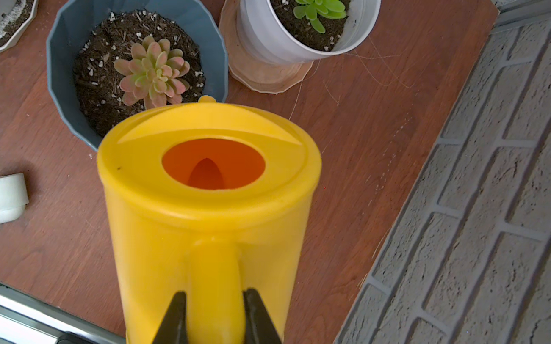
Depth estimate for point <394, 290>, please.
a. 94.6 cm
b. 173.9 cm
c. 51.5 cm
c
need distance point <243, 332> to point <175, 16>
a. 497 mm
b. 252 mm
b
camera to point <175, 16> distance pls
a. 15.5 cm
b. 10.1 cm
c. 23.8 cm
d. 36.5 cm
c
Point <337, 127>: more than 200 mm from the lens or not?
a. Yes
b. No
a
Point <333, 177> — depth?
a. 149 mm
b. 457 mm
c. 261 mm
b
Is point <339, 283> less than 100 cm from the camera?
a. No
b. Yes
b
